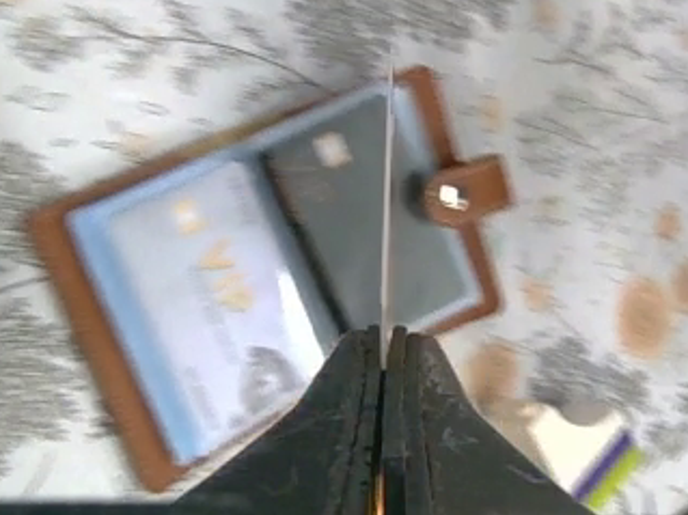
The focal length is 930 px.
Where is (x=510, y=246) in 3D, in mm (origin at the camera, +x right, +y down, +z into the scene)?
(76, -5, 418)

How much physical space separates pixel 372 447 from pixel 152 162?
0.809ft

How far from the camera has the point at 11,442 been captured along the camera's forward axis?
0.987ft

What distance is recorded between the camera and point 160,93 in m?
0.327

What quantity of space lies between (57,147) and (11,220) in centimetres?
2.8

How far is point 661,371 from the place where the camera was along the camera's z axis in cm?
47.6

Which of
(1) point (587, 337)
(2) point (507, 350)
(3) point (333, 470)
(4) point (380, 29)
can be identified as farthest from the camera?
(1) point (587, 337)

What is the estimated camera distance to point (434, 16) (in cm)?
39.3

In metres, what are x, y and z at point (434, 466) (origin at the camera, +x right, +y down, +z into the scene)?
(0.009, 0.020, 0.087)

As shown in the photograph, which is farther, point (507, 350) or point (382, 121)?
point (507, 350)

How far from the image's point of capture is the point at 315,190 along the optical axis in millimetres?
340

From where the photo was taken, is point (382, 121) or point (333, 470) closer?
point (333, 470)

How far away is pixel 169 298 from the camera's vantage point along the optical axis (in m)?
0.323

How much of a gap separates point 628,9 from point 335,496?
435 millimetres

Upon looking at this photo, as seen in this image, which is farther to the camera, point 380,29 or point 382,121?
point 380,29

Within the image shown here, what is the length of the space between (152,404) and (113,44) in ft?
0.402

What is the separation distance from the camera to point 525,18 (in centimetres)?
42.2

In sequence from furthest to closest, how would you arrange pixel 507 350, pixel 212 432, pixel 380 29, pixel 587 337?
pixel 587 337 > pixel 507 350 > pixel 380 29 > pixel 212 432

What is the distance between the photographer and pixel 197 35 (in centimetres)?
33.4

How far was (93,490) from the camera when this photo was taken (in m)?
0.315

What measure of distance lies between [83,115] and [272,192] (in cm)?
7.1

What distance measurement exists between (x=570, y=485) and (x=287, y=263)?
15.8 cm

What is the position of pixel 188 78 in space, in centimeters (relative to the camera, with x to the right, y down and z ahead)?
(-5.5, -6.4, 33.3)
